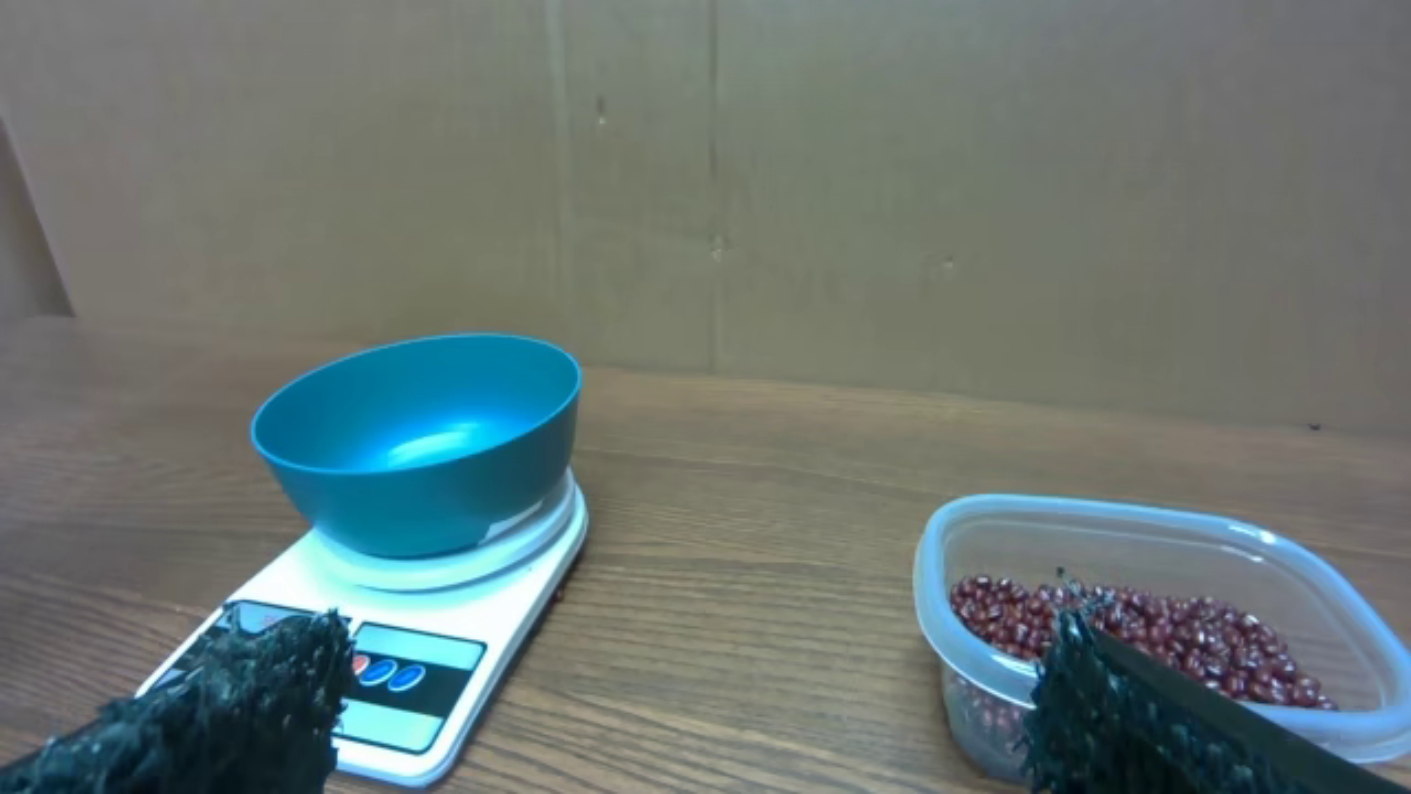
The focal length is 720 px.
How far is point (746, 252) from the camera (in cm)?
60.9
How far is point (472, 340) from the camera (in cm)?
45.4
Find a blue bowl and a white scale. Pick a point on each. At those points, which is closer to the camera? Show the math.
Blue bowl: at (413, 440), depth ≈ 45.1 cm
White scale: at (444, 614), depth ≈ 34.1 cm
Comparison: 34.1 < 45.1
Closer: white scale
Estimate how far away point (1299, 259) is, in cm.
49.9
